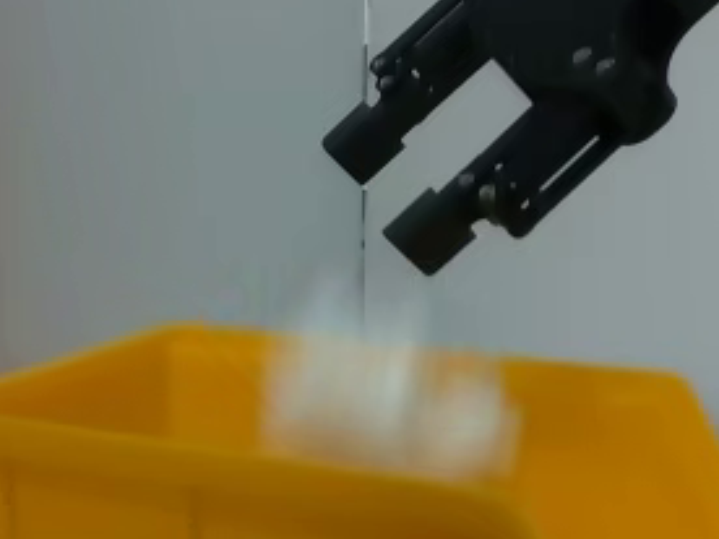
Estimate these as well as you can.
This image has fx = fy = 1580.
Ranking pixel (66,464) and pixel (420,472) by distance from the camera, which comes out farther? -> pixel (420,472)
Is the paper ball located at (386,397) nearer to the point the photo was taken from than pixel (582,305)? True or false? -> true
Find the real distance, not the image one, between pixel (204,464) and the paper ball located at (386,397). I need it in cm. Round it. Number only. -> 12
